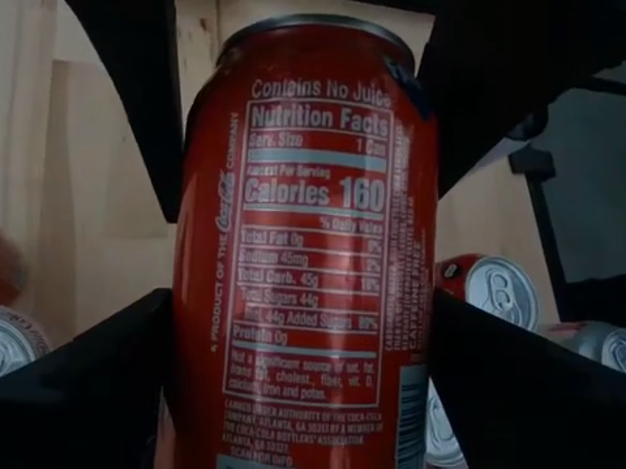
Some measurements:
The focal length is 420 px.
Starting from the middle of the photo, should the arm slide right or left to touch the silver can near column 618, row 347?
=> right
If the image were flipped left-to-right, on which side of the silver can near column 618, row 347 would the red can near column 305, row 236 be, right or left?
=> right
For the silver can near column 618, row 347 and the red can near column 305, row 236 to be equally far from the camera by moving only the silver can near column 618, row 347, should the silver can near column 618, row 347 go toward the camera or away from the camera?
=> toward the camera
